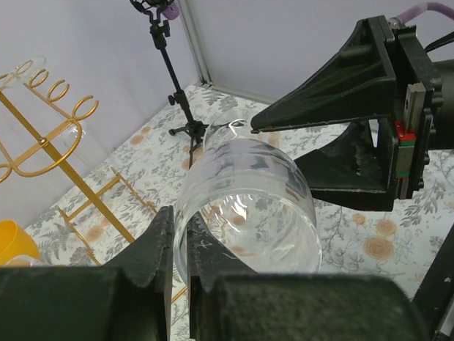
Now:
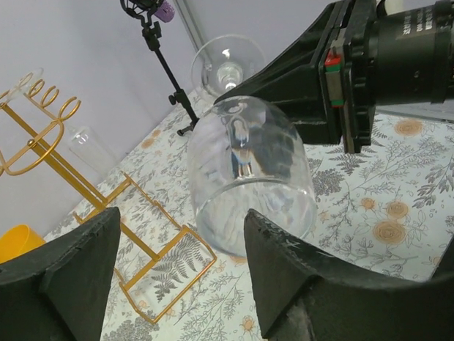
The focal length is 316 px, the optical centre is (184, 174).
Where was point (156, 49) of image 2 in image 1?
[162, 48]
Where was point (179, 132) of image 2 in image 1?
[171, 131]
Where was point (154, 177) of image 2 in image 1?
[144, 176]
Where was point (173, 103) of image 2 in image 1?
[172, 103]
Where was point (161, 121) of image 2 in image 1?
[151, 118]
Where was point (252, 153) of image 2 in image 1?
moved
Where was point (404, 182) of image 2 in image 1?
hidden
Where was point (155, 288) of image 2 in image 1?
hidden
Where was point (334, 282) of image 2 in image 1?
on the gripper
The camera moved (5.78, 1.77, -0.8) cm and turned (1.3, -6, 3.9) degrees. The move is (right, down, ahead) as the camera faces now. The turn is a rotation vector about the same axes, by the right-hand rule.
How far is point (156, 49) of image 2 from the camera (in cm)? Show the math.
In image 1: (162, 48)
Lens distortion: small
Corrected for the turn = (162, 48) rotated by (-1.3, 6, -3.9) degrees = (187, 57)
Parallax in x = 187 - 156 = 31 px
Pixels from centre = 187 - 184 = 3 px
Depth = (focal length * move right - pixels from centre * move ahead) / parallax = (316 * 5.78 - 3 * (-0.8)) / 31 = (1826.48 - (-2.4)) / 31 = 1828.88 / 31 = 59.0 cm
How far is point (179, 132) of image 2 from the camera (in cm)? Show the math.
In image 1: (171, 131)
Lens distortion: small
Corrected for the turn = (171, 131) rotated by (-1.3, 6, -3.9) degrees = (201, 138)
Parallax in x = 201 - 179 = 22 px
Pixels from centre = 201 - 184 = 17 px
Depth = (focal length * move right - pixels from centre * move ahead) / parallax = (316 * 5.78 - 17 * (-0.8)) / 22 = (1826.48 - (-13.6)) / 22 = 1840.08 / 22 = 83.6 cm
